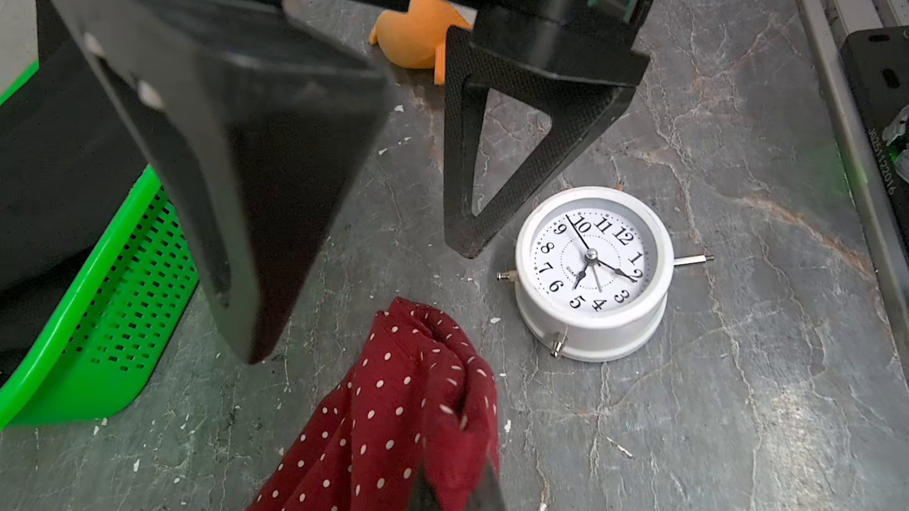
The width of the white alarm clock is 0.076 m.
